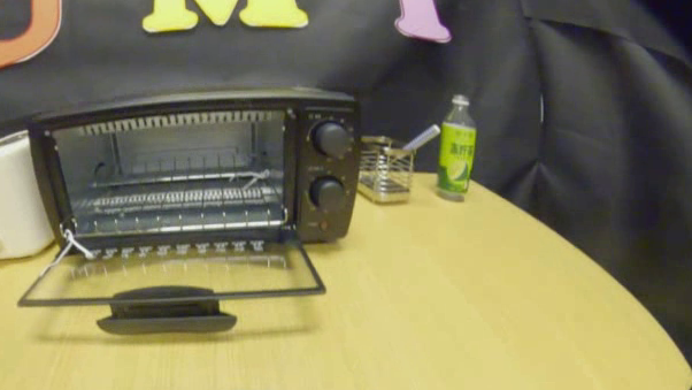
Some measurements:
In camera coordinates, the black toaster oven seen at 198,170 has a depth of 513 mm.
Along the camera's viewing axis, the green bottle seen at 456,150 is 598 mm out.
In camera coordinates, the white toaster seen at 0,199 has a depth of 281 mm.
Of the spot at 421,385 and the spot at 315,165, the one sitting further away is the spot at 315,165.
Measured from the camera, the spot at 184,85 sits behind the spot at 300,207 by 286 mm.
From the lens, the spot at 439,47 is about 841 mm away.
